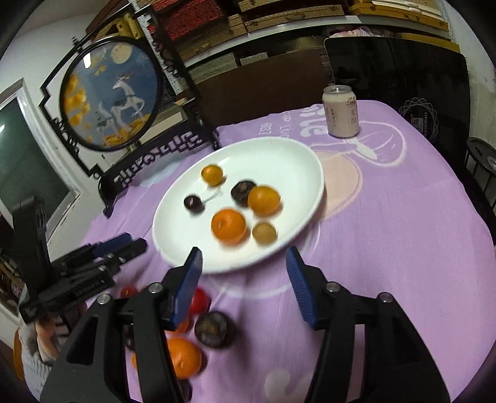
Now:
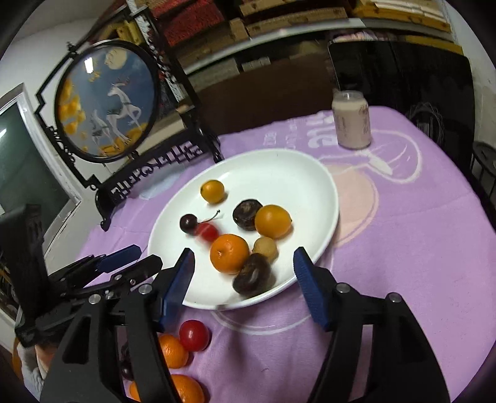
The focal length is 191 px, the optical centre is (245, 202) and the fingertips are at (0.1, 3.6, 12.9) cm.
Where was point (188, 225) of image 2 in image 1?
[192, 205]
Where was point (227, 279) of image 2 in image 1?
[226, 249]
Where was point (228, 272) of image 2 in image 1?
[226, 241]
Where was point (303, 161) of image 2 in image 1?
[295, 148]
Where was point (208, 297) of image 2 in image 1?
[208, 266]
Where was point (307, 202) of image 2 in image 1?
[297, 183]
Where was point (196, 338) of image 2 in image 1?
[197, 302]
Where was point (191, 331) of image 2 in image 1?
[193, 299]
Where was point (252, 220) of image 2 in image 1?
[246, 199]
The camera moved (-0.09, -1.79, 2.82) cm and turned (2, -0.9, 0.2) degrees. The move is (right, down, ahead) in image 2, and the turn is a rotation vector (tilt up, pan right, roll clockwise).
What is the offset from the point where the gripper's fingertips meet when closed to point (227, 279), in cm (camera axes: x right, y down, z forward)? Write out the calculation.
Same point in image 1: (226, 249)
Lens distortion: too large to triangulate
Depth ≈ 19.1 cm
Right of the camera ≈ -1.9 cm
Down from the camera ≈ 8.2 cm
From the fingertips = (right, down, depth) - fingertips = (-1.9, 8.2, 19.1) - (0.1, 3.6, 12.9) = (-2.0, 4.6, 6.2) cm
Between the fingers? no
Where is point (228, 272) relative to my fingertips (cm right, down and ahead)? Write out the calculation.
Same point in image 1: (226, 241)
Lens distortion: too large to triangulate
Depth ≈ 17.9 cm
Right of the camera ≈ -1.7 cm
Down from the camera ≈ 6.9 cm
From the fingertips = (right, down, depth) - fingertips = (-1.7, 6.9, 17.9) - (0.1, 3.6, 12.9) = (-1.8, 3.3, 5.0) cm
Between the fingers? no
